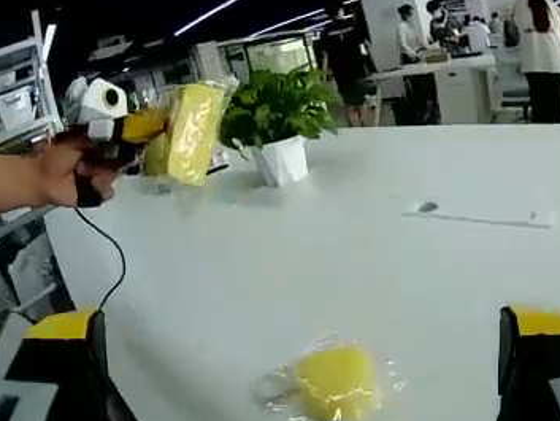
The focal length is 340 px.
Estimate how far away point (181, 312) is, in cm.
48.7
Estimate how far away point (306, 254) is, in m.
0.578
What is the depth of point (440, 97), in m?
2.979
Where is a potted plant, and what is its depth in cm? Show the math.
Pixel: (280, 110)
Edge pixels: (253, 153), (321, 78)
Size in the image = √((321 - 253)² + (153 - 78)²) = 101 px
Actual size ≈ 28.0 cm
Distance from the camera = focal length · actual size / size in the image = 340 · 28.0 / 101 = 94.3 cm
